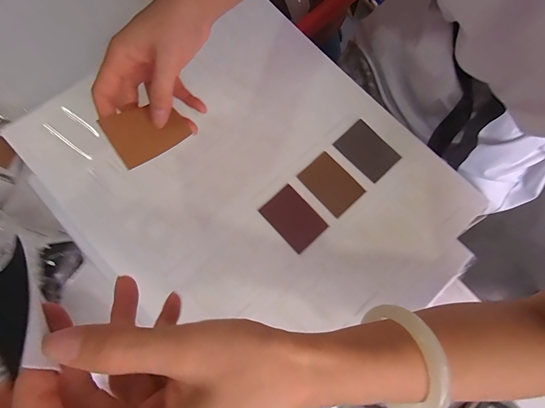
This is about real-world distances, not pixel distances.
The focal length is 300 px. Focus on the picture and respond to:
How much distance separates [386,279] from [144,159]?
269mm

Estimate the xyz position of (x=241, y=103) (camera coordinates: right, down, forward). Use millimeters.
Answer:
(-38, -124, 374)

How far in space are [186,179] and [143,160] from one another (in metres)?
0.086

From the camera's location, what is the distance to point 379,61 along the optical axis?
0.410 m

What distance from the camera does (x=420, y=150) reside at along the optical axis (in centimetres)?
35.6

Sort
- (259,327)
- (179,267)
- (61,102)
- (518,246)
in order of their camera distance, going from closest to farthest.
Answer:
(259,327) < (179,267) < (61,102) < (518,246)

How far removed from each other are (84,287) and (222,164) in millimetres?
212

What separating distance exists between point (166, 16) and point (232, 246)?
22.1 cm

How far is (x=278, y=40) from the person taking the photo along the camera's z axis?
1.243 ft

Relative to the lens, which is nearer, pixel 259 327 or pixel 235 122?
pixel 259 327

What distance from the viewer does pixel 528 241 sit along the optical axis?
1177 millimetres

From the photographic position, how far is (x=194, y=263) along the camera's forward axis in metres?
0.324

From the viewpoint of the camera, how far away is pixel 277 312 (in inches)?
12.39

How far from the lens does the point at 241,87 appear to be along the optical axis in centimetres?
37.5

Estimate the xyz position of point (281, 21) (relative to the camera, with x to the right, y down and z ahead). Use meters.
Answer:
(0.012, -0.228, 0.377)

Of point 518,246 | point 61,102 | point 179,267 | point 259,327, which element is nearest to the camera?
point 259,327

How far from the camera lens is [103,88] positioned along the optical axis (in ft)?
0.829

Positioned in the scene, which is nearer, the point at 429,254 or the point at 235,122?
the point at 429,254

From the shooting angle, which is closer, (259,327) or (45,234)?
(259,327)

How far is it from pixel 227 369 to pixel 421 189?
0.306 meters

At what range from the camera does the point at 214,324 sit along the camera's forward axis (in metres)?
0.143

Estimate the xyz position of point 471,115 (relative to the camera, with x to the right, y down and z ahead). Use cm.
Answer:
(22.9, -10.2, 34.6)

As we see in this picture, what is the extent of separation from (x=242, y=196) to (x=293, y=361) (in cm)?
22.4
